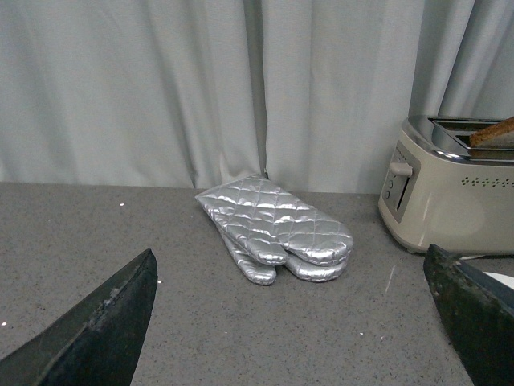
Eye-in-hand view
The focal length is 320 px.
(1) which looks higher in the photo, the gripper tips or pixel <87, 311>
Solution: The gripper tips
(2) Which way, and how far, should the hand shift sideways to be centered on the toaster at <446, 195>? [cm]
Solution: 26.0cm to the right
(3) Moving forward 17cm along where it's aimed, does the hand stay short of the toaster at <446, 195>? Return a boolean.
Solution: True
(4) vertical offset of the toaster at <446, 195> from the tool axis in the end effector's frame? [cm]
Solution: 15.5cm down
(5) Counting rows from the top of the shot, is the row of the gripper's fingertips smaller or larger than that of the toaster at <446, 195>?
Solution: Larger
